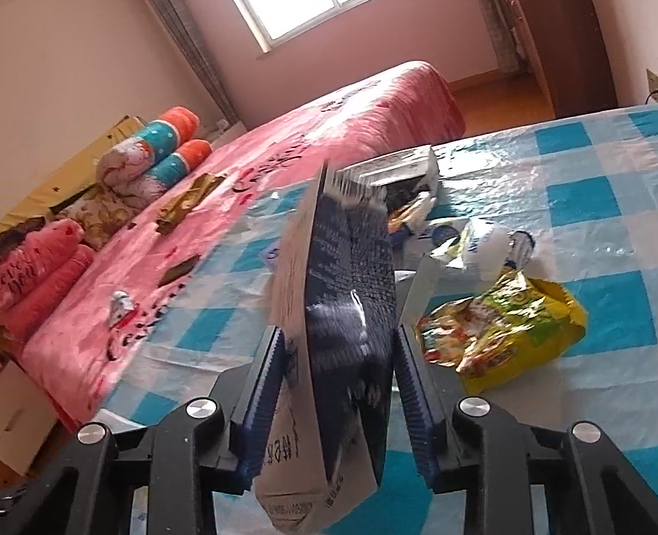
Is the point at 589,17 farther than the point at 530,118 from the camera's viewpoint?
No

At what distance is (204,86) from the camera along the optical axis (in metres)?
2.901

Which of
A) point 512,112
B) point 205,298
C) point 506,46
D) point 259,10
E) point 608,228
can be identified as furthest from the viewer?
point 259,10

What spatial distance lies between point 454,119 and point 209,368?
1610 millimetres

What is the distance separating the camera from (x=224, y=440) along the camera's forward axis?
0.237ft

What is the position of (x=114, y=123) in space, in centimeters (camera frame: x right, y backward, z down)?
(-164.2, -238.2, -105.3)

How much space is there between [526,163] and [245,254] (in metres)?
0.324

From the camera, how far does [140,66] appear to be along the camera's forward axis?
100.85 inches

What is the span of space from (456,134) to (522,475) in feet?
5.593

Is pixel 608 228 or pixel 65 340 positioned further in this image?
pixel 65 340

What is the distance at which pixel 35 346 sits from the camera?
118.6 cm

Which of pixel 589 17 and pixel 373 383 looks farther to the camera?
pixel 589 17

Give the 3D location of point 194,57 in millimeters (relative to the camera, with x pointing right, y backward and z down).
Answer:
(-1168, -2722, -1763)

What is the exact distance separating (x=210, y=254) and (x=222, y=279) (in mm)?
84

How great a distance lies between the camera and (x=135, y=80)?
253.6 cm

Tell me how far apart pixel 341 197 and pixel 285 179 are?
0.819m

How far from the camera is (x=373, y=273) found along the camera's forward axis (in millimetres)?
121

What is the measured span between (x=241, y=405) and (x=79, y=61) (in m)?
3.180

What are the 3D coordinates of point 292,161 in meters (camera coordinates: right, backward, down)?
(-0.102, -1.010, -0.291)

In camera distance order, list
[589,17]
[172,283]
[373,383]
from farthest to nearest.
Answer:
1. [589,17]
2. [172,283]
3. [373,383]

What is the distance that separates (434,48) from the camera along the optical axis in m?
2.215

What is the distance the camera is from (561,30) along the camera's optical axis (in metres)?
1.043

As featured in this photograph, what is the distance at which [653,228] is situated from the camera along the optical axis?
0.184 m
